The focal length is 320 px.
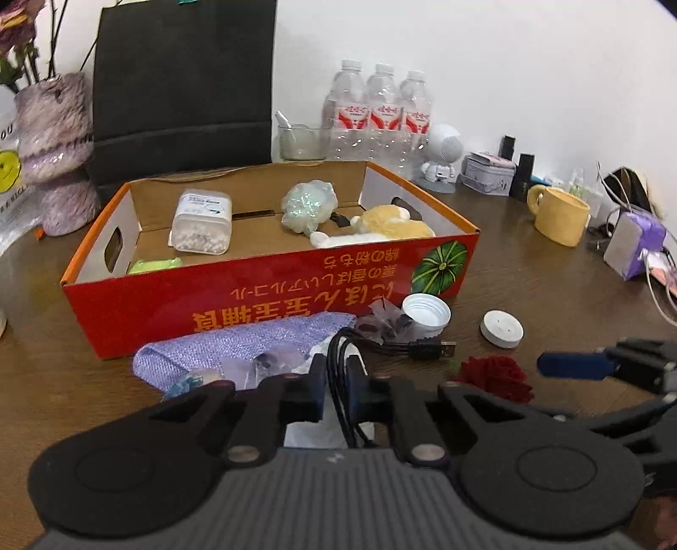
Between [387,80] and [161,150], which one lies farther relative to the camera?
[387,80]

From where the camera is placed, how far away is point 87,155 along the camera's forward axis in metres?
0.316

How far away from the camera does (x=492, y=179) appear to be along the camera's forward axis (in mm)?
595

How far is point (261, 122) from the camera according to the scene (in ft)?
1.198

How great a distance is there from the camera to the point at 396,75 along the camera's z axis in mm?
481

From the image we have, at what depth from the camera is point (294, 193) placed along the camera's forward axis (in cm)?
35.2

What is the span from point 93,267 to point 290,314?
166mm

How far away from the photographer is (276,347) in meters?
0.187

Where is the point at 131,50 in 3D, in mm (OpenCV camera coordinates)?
(-260, -296, 250)

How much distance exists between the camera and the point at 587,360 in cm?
15.4

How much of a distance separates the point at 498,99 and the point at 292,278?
2.229 feet

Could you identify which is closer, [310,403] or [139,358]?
[310,403]

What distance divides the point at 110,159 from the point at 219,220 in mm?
209

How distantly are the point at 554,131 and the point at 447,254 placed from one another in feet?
2.549

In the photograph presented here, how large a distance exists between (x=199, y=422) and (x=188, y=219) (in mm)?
267

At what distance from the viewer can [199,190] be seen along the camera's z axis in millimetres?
340

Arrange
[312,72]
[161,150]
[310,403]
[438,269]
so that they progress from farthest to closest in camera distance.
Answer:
[312,72], [161,150], [438,269], [310,403]

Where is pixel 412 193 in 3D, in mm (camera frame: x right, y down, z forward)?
(83, -101, 337)

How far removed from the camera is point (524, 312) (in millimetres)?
281

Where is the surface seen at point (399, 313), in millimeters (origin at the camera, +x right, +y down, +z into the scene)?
(46, 22, 234)

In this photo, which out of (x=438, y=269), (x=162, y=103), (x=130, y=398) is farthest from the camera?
(x=162, y=103)

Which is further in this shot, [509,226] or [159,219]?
[509,226]

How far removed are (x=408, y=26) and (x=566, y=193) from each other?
428 mm
